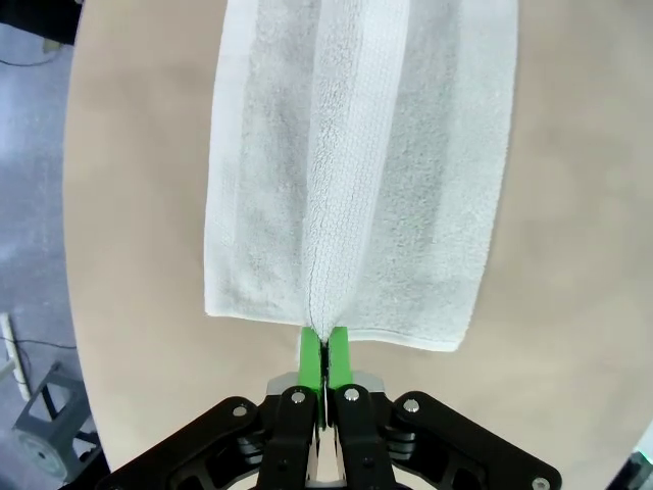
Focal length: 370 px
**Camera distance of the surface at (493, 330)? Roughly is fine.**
The depth is 24 cm.

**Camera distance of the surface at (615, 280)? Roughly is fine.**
The depth is 23 cm.

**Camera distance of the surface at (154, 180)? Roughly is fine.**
The depth is 21 cm.

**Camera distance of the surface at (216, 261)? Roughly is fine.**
The depth is 22 cm.

